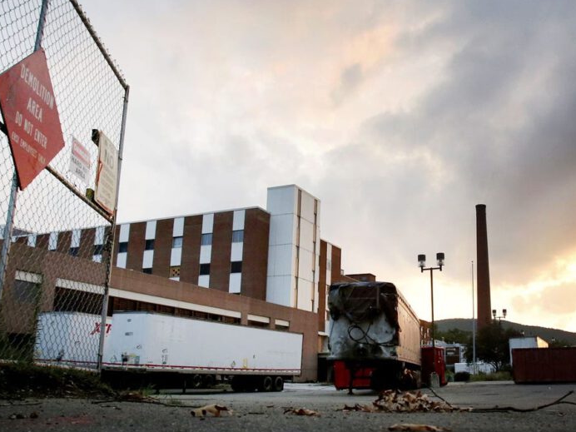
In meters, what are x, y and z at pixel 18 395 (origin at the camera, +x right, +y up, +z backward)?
(-2.67, -1.78, -5.43)

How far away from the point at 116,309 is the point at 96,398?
31526mm

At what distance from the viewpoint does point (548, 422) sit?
5.21m

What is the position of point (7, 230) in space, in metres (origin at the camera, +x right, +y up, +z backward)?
(-2.94, -0.15, -5.74)

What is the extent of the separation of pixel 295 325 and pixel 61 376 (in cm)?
4788

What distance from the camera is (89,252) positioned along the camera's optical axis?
26.0 feet

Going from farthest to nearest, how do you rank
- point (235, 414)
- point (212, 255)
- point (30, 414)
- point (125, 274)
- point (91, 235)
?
1. point (212, 255)
2. point (125, 274)
3. point (91, 235)
4. point (235, 414)
5. point (30, 414)

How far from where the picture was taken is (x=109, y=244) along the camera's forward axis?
324 inches

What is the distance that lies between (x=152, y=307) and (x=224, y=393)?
15754 millimetres

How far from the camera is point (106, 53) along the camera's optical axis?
8293 millimetres

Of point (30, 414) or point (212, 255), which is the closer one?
point (30, 414)

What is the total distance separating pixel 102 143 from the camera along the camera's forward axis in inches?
311

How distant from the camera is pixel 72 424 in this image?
3.67m

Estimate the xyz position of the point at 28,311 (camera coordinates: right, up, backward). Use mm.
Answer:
(-3731, -1378, -7885)

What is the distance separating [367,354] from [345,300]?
2085 millimetres

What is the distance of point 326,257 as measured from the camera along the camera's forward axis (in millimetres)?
61770

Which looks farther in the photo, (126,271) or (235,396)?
(126,271)

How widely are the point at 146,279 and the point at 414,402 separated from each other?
33.6 metres

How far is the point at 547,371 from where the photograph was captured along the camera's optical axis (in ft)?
112

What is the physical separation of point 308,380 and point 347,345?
34397 millimetres

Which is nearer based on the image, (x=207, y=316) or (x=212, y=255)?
(x=207, y=316)

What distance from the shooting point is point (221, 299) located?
45942 millimetres

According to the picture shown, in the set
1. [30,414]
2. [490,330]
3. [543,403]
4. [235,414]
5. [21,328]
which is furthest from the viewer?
[490,330]
